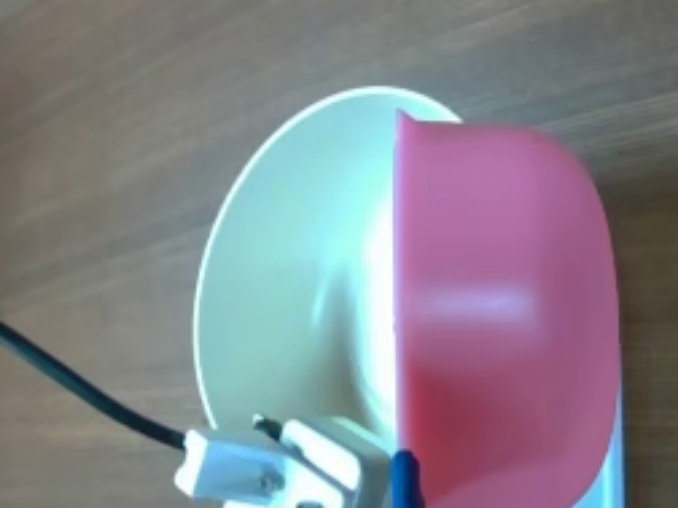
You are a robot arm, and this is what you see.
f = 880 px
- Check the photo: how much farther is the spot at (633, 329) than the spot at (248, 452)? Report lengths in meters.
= 0.083
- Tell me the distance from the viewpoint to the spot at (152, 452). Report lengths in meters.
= 0.570
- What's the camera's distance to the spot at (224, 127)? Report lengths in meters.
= 0.583
